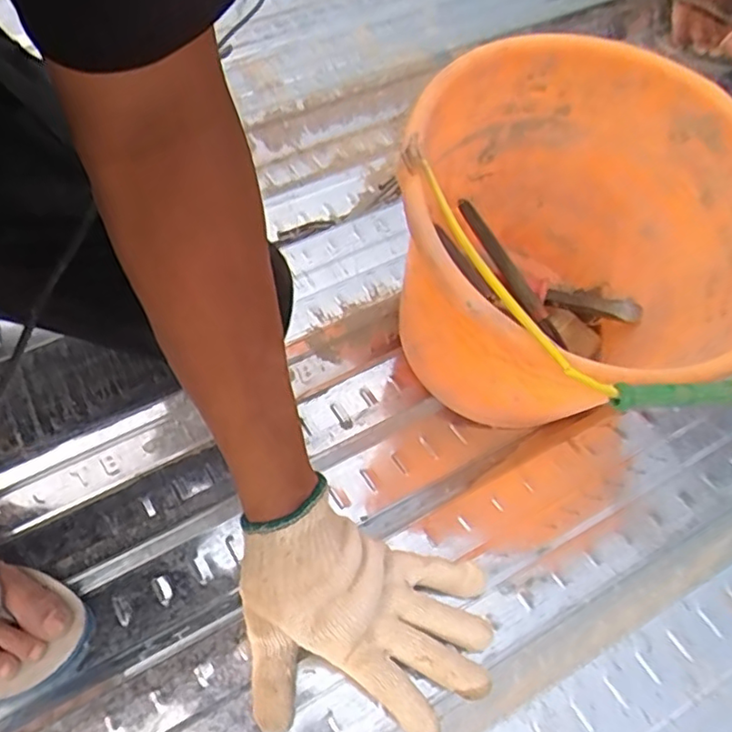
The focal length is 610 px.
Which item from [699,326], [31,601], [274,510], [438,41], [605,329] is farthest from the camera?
[438,41]

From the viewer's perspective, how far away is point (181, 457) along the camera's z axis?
0.57 m

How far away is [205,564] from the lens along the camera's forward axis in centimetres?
50.2

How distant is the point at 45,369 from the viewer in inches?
22.12

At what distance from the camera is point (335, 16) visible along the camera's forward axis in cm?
108.0

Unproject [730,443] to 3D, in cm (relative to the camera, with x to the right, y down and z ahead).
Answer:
(31.4, 7.0, 55.0)

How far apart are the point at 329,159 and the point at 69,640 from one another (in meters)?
0.65

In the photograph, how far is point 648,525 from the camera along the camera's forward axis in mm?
490

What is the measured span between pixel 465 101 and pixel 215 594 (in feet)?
1.48

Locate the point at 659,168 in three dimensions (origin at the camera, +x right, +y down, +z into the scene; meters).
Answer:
(0.257, -0.170, 0.582)

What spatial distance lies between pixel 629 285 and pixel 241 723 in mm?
537

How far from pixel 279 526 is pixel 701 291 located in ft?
1.32

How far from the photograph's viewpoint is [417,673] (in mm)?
405

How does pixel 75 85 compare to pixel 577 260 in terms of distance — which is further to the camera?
pixel 577 260

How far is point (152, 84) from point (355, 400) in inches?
15.14

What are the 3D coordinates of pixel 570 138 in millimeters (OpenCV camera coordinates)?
(182, -202, 591)

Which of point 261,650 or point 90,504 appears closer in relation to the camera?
point 261,650

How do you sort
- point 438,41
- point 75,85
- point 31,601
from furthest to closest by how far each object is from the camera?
point 438,41
point 31,601
point 75,85

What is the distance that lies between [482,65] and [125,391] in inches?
16.08

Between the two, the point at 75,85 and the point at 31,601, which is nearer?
the point at 75,85

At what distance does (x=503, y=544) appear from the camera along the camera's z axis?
0.48 metres

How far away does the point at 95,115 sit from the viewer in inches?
11.25

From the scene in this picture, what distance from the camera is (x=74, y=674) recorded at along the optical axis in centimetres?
43.6
